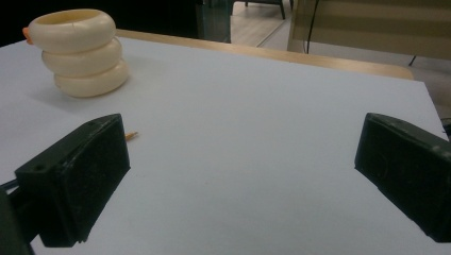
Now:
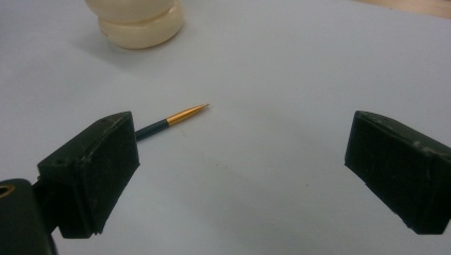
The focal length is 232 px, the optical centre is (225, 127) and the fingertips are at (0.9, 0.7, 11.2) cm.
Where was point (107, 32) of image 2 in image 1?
[61, 84]
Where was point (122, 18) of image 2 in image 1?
[73, 73]
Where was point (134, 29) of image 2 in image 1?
[84, 81]
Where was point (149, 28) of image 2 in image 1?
[97, 80]
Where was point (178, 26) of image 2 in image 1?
[122, 79]
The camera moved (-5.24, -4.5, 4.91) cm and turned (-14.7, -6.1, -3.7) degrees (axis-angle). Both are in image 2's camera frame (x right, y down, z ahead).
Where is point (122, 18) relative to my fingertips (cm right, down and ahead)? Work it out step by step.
Same point in image 1: (73, 73)
Lens distortion: small, but the point shifts too little to triangulate reliably
Depth by eye: about 24.0 cm
Right of the camera = (x - centre x) * depth / focal length = (122 - 225) * 24.0 / 232 = -10.7 cm
Down from the camera = (y - centre y) * depth / focal length = (18 - 127) * 24.0 / 232 = -11.3 cm
Offset = (right, down, depth) - fingertips = (-10.7, -11.3, 24.0) - (0.9, 0.7, 11.2) = (-11.6, -12.0, 12.8) cm
Between the fingers? no
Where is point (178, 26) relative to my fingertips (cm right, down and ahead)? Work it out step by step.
Same point in image 1: (122, 79)
Lens distortion: small
Corrected for the turn = (122, 79) rotated by (14.7, 6.1, 3.7) degrees = (148, 9)
Parallax in x = 148 - 178 = -30 px
Pixels from centre = 148 - 225 = -77 px
Depth = (focal length * move right - pixels from centre * move ahead) / parallax = (232 * (-5.24) - (-77) * 4.91) / (-30) = (-1215.68 - (-378.07)) / (-30) = -837.61 / (-30) = 27.9 cm
Right of the camera: about -5.7 cm
Down from the camera: about -12.3 cm
Offset = (right, down, depth) - fingertips = (-5.7, -12.3, 27.9) - (0.9, 0.7, 11.2) = (-6.6, -13.0, 16.7) cm
Between the fingers? no
